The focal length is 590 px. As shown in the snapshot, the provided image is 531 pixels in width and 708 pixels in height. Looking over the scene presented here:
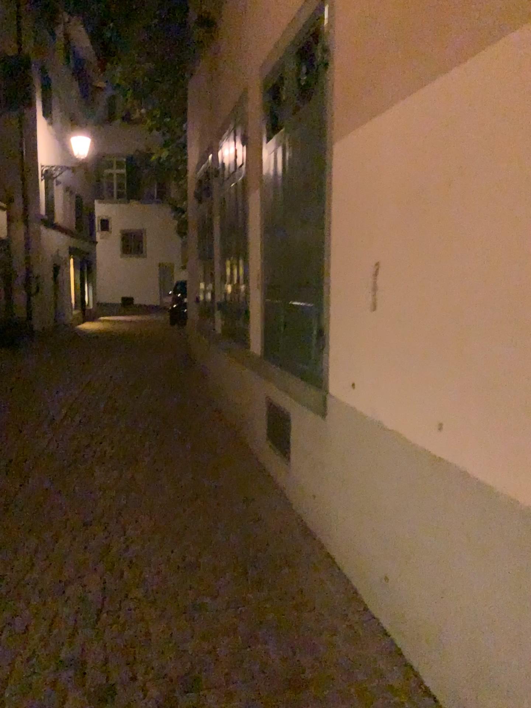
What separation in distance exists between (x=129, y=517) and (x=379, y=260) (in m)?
2.26

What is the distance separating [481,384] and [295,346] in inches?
84.3

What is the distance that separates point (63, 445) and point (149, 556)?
2005mm

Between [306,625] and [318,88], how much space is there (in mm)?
2768

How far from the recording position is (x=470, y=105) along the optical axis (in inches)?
72.2

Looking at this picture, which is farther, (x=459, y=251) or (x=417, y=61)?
(x=417, y=61)

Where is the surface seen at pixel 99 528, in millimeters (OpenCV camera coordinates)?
(-985, 1088, 3518)

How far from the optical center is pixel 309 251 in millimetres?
3541

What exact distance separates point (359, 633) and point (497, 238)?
1724mm

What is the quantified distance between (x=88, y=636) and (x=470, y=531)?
5.44ft

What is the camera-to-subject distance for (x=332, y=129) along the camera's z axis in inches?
121

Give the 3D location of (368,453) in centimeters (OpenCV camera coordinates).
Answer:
(48, 49, 270)

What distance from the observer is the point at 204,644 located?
2.44 meters

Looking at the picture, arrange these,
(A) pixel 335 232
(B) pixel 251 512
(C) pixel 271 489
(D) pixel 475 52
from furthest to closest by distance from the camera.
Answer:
1. (C) pixel 271 489
2. (B) pixel 251 512
3. (A) pixel 335 232
4. (D) pixel 475 52

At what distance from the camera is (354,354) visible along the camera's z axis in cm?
288

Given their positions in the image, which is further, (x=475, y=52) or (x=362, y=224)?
(x=362, y=224)

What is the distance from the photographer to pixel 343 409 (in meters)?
3.03

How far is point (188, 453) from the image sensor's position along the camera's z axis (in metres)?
4.68

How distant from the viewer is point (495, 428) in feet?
5.72

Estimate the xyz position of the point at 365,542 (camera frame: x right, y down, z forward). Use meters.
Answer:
(0.47, 0.92, 2.77)

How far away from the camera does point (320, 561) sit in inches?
121

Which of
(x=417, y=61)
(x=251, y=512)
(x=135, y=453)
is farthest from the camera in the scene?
(x=135, y=453)

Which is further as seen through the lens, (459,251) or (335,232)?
(335,232)
